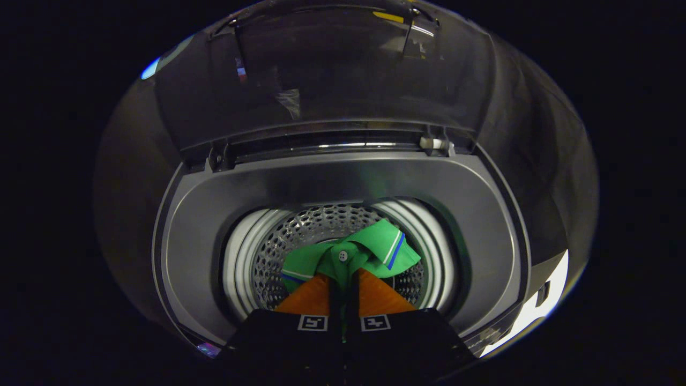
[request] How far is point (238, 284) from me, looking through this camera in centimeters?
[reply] Close to 16.6 cm.
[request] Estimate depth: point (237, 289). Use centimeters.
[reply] Point (237, 289) sits about 16.3 cm away.
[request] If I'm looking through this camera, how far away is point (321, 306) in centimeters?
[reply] I'd say 8.4 cm.
